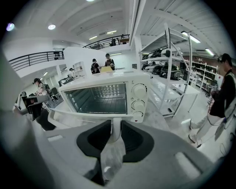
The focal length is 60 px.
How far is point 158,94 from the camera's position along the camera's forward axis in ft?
3.721

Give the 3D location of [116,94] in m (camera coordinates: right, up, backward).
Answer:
(-0.005, -0.005, -0.471)

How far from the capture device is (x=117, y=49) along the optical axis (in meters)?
3.757

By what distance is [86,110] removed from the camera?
38.9 cm

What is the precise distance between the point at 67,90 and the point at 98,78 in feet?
0.547

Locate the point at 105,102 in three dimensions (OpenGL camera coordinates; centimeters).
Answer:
(-9.8, -7.9, -47.7)

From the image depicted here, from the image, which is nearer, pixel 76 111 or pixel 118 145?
pixel 118 145

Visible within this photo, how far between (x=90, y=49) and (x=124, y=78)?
4.317m

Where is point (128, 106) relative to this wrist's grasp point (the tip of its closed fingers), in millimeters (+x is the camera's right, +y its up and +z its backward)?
(53, 1, -109)

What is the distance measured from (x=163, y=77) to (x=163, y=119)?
3.577ft

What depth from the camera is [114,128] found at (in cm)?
9.6

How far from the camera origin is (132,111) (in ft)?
0.740

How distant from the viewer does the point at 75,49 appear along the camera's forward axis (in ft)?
9.173

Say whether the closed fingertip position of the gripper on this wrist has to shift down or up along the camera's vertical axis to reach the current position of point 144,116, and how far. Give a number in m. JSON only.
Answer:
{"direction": "down", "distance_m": 0.095}

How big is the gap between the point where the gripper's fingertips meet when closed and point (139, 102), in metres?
0.129

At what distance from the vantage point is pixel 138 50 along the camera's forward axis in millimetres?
2004

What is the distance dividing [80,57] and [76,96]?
14.434ft

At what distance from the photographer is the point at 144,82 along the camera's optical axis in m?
0.161

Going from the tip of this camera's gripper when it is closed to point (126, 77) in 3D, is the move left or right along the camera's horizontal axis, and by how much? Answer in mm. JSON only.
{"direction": "right", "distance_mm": 36}

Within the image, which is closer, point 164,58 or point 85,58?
point 164,58

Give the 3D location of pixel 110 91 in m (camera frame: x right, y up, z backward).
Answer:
(-0.058, 0.020, -0.467)

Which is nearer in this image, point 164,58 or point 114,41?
point 164,58

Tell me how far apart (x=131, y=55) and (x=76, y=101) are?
5.267 metres

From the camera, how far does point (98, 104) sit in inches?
17.88

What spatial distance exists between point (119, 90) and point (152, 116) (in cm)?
30.3

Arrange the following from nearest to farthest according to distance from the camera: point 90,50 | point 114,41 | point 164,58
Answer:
point 164,58 < point 90,50 < point 114,41

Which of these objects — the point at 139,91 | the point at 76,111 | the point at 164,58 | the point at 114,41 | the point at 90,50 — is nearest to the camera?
the point at 139,91
